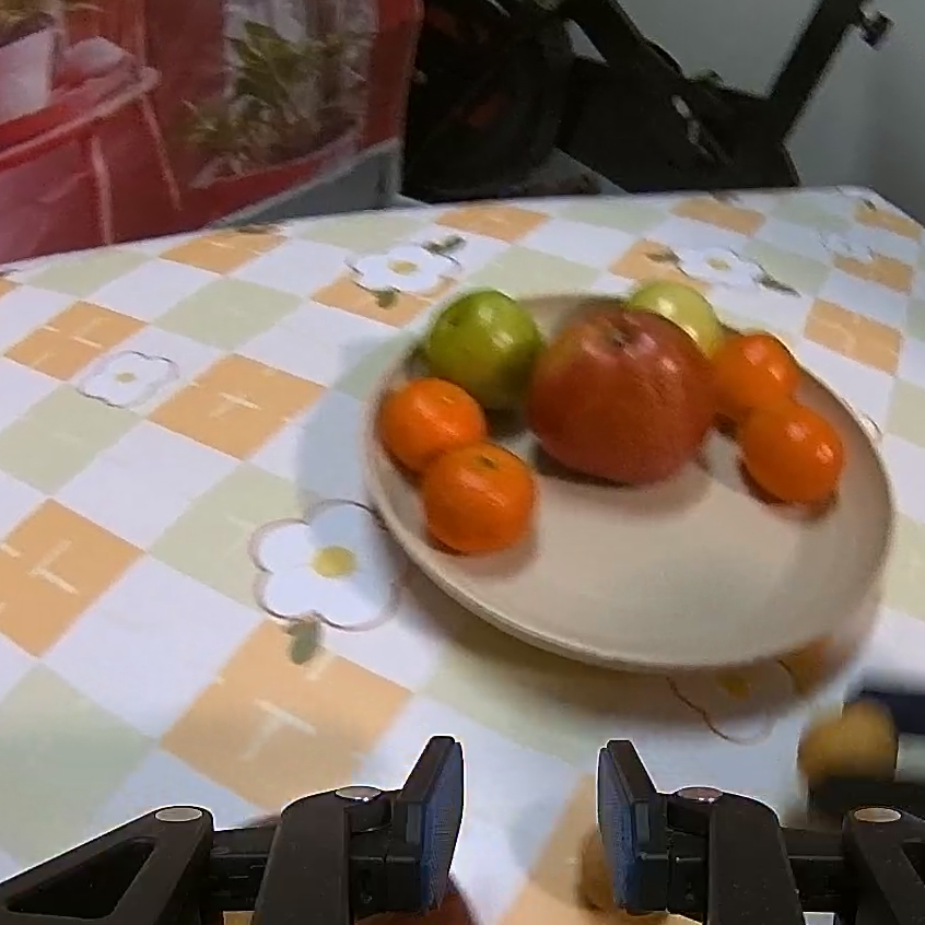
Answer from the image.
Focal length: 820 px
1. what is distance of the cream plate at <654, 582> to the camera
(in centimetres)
27.5 cm.
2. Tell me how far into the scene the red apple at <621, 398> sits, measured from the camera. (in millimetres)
268 mm.
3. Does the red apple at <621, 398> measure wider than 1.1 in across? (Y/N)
Y.
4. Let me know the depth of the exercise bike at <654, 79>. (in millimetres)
987 mm.
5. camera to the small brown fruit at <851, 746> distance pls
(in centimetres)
18.7 cm.
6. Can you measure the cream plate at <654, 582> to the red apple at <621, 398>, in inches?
2.5 in.
